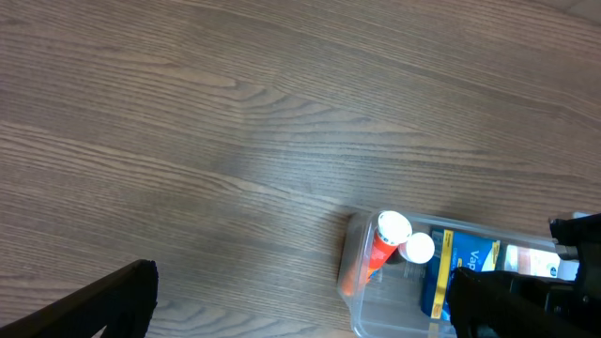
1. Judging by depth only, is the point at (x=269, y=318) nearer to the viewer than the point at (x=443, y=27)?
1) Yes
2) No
1
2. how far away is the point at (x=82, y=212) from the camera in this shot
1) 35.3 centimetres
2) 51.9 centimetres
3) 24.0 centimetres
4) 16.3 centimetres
1
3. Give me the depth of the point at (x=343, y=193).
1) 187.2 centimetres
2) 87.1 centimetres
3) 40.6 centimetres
3
